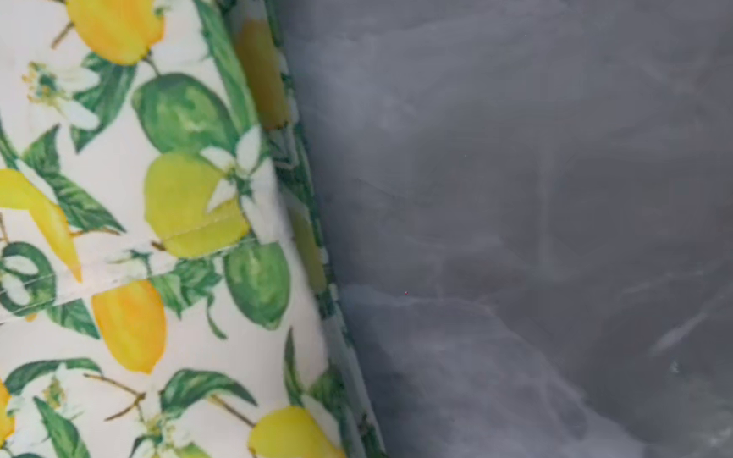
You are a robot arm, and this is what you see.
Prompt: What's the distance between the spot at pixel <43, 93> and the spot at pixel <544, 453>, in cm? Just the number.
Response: 12.8

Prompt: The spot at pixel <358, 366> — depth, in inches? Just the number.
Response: 5.0

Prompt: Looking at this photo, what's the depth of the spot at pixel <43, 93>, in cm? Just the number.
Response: 12.2

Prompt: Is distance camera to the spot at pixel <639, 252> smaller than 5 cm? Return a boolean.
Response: false

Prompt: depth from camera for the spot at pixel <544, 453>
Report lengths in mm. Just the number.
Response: 118

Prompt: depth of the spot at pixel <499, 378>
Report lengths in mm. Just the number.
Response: 120

